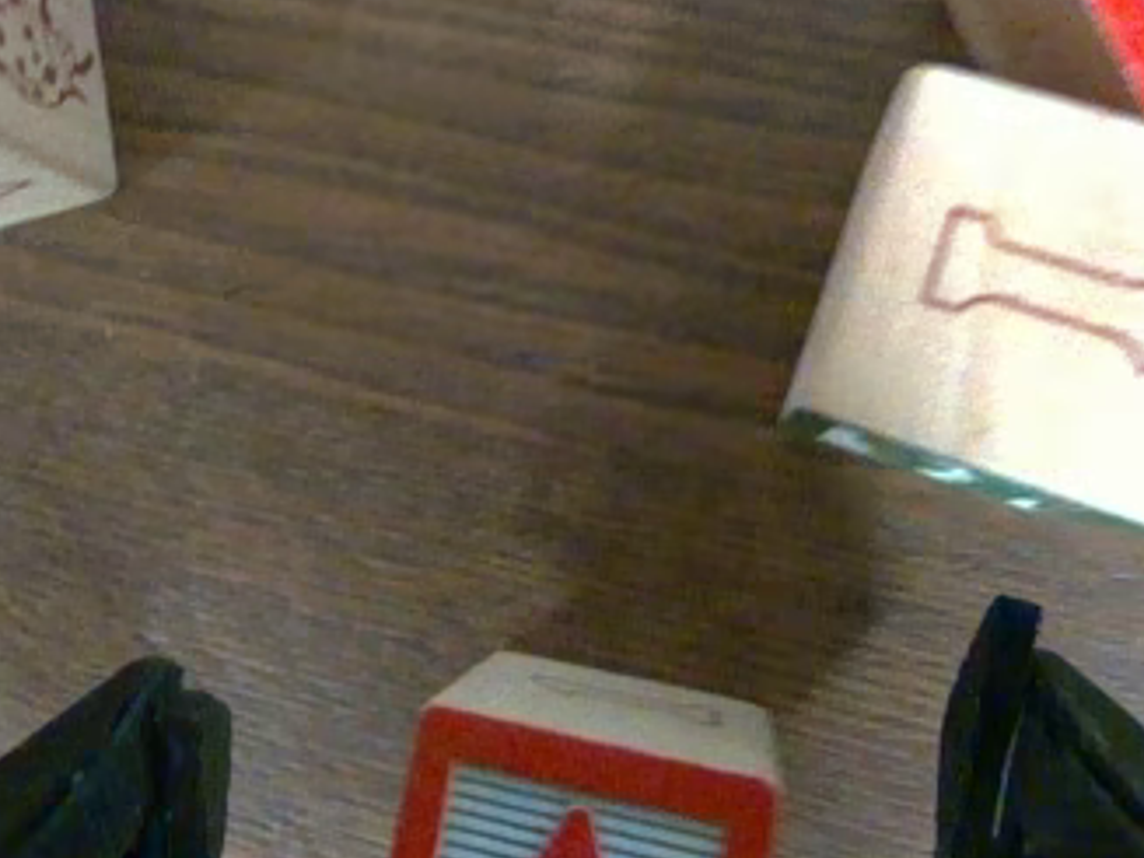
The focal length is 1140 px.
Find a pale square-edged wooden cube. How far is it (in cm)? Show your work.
Position in the image: (589, 810)
Edges: (406, 791), (772, 852)
Size in the image = √((772 - 406)² + (852 - 791)²) = 371 px
Physical size ≈ 2.9 cm
Distance from the camera = focal length × physical size / size in the image = 1140 × 2.9 / 371 = 8.9 cm
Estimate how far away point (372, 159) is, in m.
0.14
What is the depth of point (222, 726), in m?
0.11
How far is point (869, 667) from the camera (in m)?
0.12
